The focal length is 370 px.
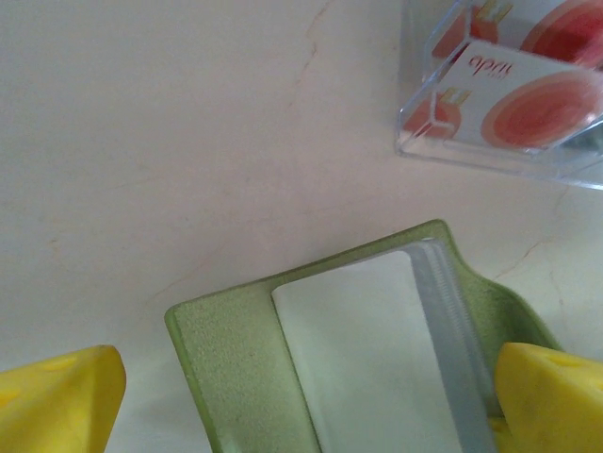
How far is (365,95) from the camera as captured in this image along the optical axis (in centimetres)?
18.4

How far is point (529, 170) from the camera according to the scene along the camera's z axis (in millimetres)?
202

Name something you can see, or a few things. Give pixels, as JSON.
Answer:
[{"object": "card holder", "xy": [236, 369]}, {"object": "pale sleeve", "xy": [367, 359]}, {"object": "clear tray", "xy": [490, 156]}]

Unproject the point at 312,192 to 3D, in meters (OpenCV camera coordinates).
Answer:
(0.005, -0.015, 0.174)

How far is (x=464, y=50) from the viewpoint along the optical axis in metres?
0.142

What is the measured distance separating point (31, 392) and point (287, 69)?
156 mm

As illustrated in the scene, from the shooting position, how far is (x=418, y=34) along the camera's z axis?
0.194m

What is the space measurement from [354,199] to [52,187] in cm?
13.0

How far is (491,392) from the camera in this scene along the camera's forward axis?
11.6cm

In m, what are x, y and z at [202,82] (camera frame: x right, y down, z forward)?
(-0.045, -0.064, 0.166)

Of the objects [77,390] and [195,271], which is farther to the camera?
[195,271]

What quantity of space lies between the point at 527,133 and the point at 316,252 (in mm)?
123

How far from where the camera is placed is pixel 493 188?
0.197m

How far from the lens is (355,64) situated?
0.604 feet

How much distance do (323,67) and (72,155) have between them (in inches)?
4.69

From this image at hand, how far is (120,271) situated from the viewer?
152 mm

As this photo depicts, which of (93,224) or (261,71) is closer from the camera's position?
(93,224)

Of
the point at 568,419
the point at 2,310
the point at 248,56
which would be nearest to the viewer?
the point at 568,419
